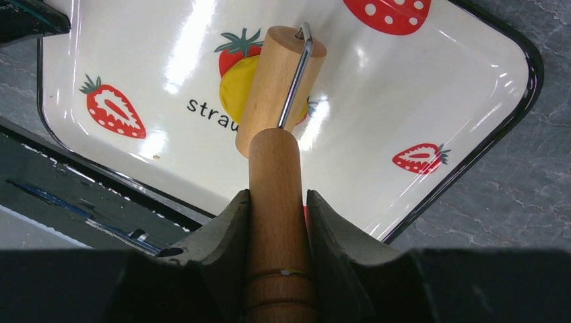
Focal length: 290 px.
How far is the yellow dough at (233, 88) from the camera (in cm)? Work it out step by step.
True size ≈ 4.7 cm
Edge pixels: (227, 112), (243, 58)
Apparent size = sqrt((243 - 227)^2 + (112 - 58)^2) = 56 px
Distance from the camera = focal length * true size / apparent size = 290 * 4.7 / 56 = 24.3 cm
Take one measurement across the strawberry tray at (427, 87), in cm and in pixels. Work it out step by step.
True size ≈ 40.4 cm
Edge pixels: (43, 120), (518, 120)
Apparent size = 518 - 43 = 475 px
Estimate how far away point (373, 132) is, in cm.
24.7
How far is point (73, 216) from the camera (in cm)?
35.2
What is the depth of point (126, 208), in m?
0.339
